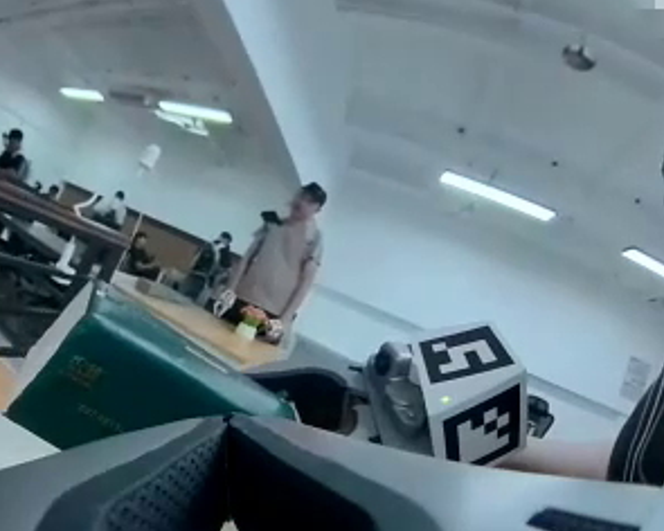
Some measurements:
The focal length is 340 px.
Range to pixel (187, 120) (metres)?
roughly 4.78 m

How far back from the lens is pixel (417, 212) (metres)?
roughly 5.47 m

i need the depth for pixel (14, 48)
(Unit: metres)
roughly 4.05 m

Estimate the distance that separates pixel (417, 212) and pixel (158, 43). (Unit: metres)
roughly 4.62 m

